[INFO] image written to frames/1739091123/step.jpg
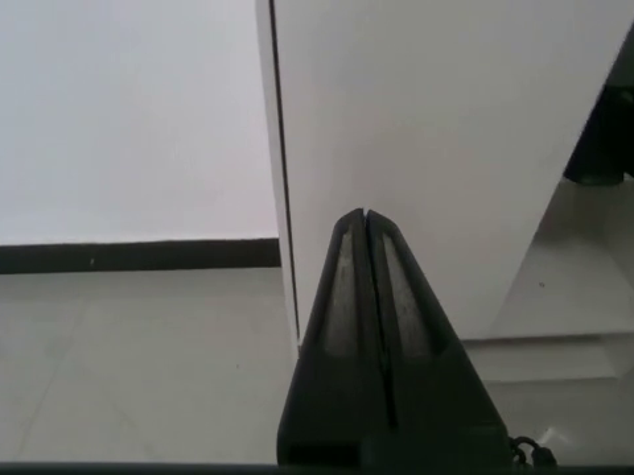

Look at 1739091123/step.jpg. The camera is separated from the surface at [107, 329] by 760 millimetres.
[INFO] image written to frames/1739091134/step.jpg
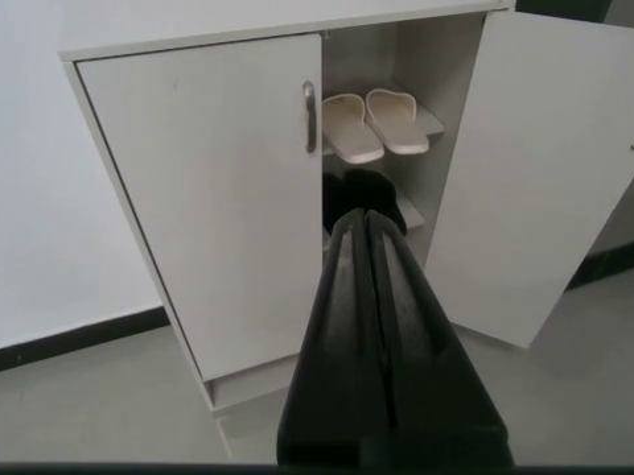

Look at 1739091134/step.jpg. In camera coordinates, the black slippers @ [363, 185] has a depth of 921 millimetres.
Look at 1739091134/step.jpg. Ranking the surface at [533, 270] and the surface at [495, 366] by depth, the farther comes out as the surface at [495, 366].
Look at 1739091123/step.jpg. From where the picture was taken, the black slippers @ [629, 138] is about 505 millimetres away.
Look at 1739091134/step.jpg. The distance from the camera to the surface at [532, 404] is 985 millimetres.
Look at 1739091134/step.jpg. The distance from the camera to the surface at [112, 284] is 993 millimetres.
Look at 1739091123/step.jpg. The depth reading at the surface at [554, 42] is 296 millimetres.
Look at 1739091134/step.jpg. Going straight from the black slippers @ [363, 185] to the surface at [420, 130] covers 250 millimetres.
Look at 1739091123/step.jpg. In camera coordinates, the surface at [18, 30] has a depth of 564 millimetres.
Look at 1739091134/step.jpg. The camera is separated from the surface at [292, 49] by 473 millimetres.
